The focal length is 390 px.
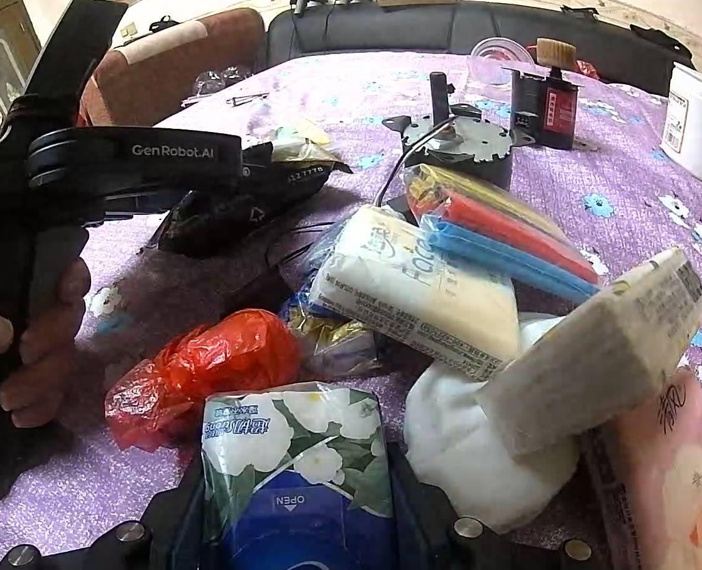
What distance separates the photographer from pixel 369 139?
310 mm

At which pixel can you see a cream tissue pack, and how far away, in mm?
(413, 292), 113 mm

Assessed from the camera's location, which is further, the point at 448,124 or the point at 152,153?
the point at 448,124

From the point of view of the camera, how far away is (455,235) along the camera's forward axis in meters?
0.130

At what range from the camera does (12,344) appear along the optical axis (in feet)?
0.368

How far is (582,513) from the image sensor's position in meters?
0.094

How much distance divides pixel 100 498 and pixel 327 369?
0.106 metres

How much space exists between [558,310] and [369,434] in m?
0.097

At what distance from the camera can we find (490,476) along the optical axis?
94 mm

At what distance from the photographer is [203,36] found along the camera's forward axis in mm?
1317

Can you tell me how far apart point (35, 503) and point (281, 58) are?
176.5cm

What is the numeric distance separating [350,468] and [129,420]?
0.262 feet

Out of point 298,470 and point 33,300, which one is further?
point 33,300

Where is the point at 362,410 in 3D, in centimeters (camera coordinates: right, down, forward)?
(0.4, 3.6, 10.7)

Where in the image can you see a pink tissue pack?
(670,498)

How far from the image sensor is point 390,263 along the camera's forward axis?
0.117 meters

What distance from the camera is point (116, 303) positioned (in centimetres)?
19.8

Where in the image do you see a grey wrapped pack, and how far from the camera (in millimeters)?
(596,349), 67 millimeters

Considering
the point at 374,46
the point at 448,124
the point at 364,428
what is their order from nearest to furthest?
the point at 364,428 → the point at 448,124 → the point at 374,46

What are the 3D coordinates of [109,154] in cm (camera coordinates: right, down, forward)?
(-7.8, -4.8, 10.7)

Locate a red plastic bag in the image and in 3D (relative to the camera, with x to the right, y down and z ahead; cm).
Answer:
[206,367], at (-4.7, 2.6, 11.8)
